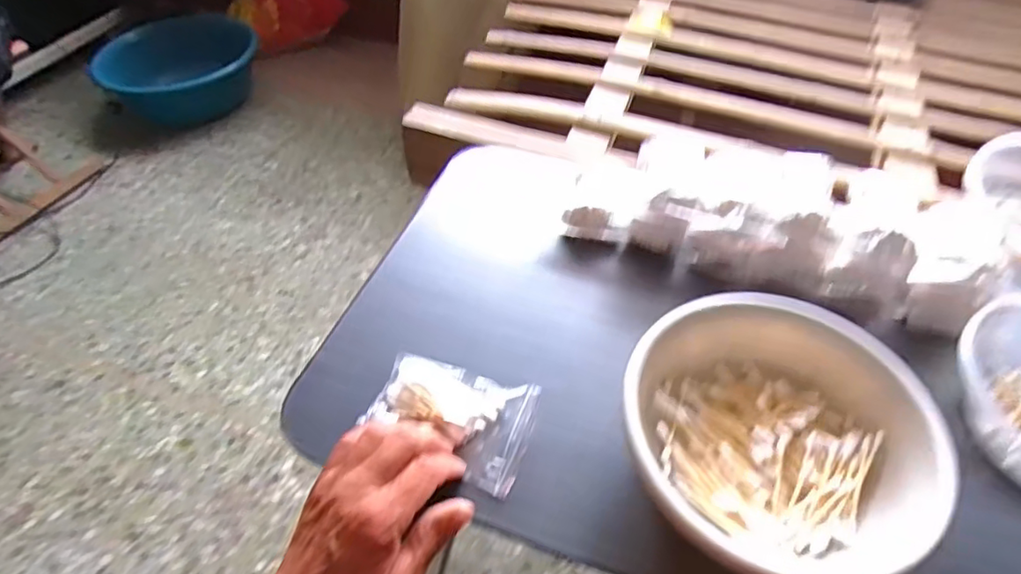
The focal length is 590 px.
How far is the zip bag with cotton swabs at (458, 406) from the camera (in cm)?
42.6
